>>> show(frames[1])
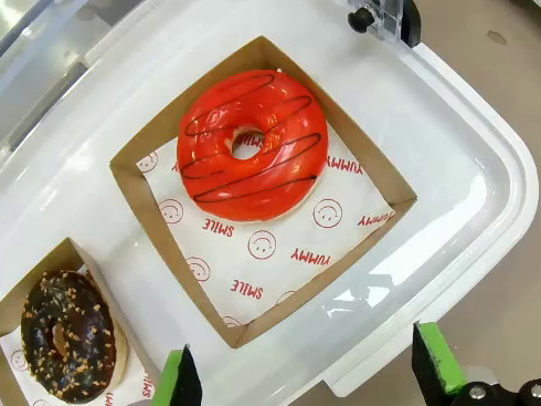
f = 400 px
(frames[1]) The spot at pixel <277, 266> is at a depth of 24cm.
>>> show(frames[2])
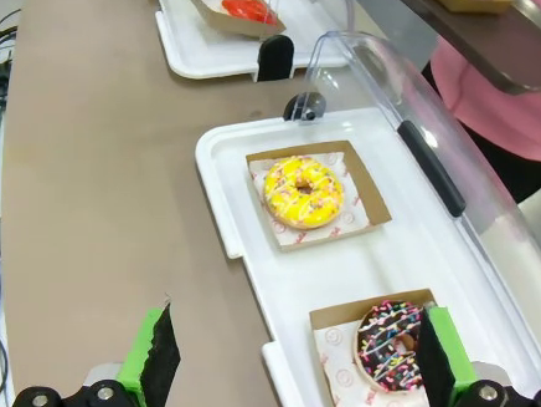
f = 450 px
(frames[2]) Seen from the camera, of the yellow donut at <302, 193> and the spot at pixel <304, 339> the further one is the yellow donut at <302, 193>.
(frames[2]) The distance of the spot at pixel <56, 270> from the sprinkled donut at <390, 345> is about 36cm.
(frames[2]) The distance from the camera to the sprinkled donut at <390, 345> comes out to 41cm.
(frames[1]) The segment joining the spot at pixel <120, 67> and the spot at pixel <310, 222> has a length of 20cm.
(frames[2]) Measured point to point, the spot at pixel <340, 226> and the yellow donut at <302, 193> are 6cm apart.
